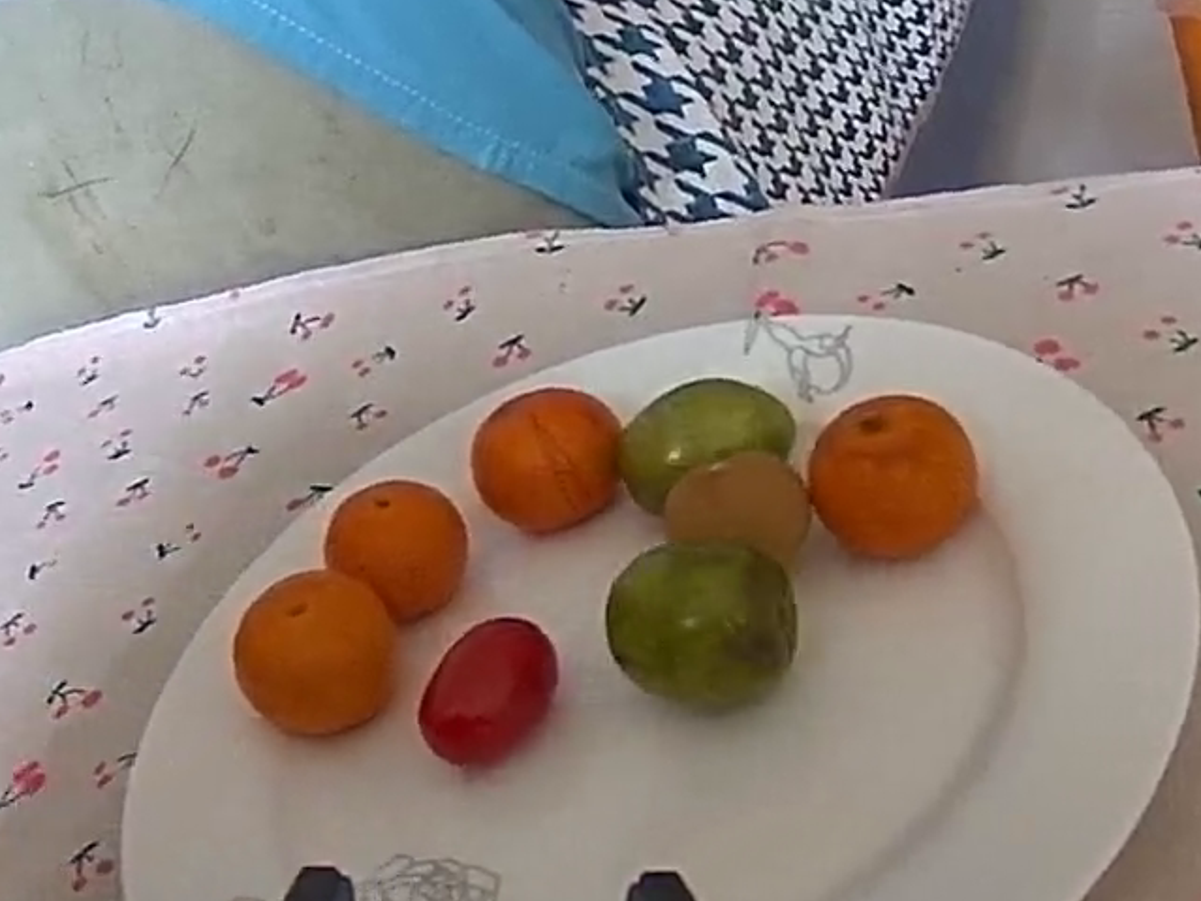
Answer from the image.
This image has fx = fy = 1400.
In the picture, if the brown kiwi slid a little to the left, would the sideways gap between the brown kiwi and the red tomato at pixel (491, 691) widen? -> No.
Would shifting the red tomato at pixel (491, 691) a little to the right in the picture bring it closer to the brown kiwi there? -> Yes.
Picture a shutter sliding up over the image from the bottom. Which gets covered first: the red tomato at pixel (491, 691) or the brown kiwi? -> The red tomato.
